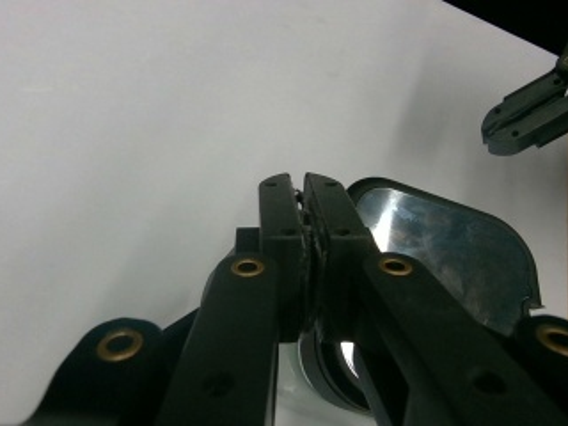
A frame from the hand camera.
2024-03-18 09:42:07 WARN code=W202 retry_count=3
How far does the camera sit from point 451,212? 128mm
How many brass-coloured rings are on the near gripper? There are four brass-coloured rings.
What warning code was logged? W202
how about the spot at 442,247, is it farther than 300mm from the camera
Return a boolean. false
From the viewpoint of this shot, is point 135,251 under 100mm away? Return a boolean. false
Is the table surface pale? Yes, it is.
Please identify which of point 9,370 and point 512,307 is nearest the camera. point 512,307
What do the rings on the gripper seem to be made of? They seem to be made of brass-coloured metal.
